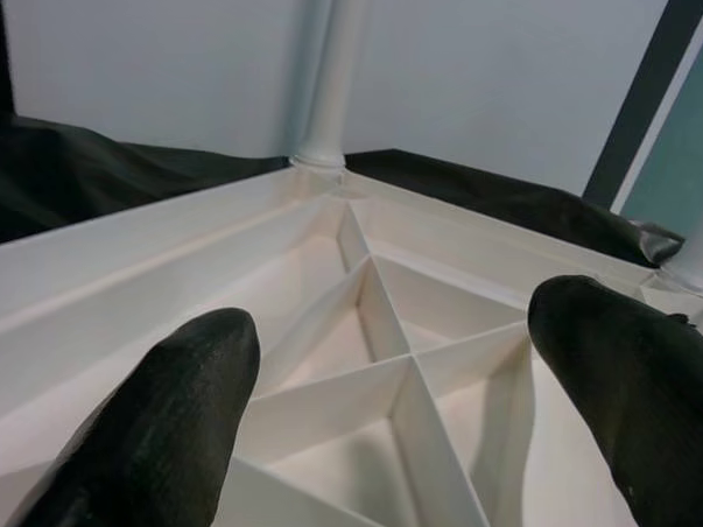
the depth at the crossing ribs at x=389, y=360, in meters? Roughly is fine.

0.17 m.

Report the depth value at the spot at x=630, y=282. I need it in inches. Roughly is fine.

14 in.

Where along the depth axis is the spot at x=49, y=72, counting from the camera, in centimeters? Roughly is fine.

46 cm.

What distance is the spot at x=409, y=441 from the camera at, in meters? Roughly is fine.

0.17 m.

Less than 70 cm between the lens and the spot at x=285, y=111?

Yes.

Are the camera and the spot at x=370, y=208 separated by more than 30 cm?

Yes.

